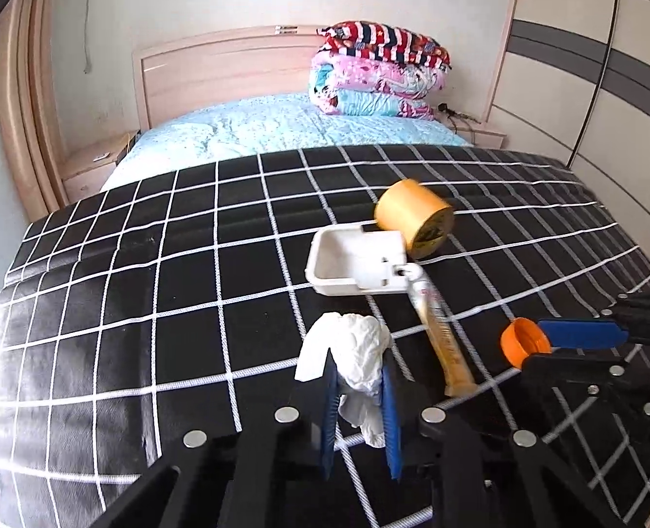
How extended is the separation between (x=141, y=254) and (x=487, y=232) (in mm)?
310

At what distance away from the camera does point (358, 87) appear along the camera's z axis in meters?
1.271

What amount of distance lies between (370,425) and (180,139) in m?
1.392

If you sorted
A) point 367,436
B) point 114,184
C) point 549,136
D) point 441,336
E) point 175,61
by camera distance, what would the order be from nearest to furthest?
point 367,436 → point 441,336 → point 114,184 → point 175,61 → point 549,136

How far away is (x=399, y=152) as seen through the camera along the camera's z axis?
1.158 feet

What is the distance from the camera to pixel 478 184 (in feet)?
1.041

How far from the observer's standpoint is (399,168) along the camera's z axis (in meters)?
0.324

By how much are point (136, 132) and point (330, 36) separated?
119.8 cm

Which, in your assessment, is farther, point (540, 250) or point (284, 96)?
point (284, 96)

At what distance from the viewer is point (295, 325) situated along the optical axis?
0.179 meters

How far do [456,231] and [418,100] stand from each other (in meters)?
1.467

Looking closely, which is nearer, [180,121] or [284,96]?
[180,121]

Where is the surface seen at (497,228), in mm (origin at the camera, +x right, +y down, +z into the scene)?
(169, -37, 259)

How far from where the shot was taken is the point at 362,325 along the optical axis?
113 millimetres

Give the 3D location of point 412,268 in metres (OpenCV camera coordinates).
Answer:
(0.058, 0.003, 0.195)

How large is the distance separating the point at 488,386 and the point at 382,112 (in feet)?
4.891

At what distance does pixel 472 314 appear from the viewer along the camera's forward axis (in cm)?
18.8

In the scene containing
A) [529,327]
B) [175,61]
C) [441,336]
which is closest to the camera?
[529,327]

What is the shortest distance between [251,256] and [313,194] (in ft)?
0.310

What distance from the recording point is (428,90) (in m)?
1.324

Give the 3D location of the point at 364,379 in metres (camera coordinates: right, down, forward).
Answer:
(0.014, 0.042, 0.101)

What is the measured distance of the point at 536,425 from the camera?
0.420 feet

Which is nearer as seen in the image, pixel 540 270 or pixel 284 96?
pixel 540 270
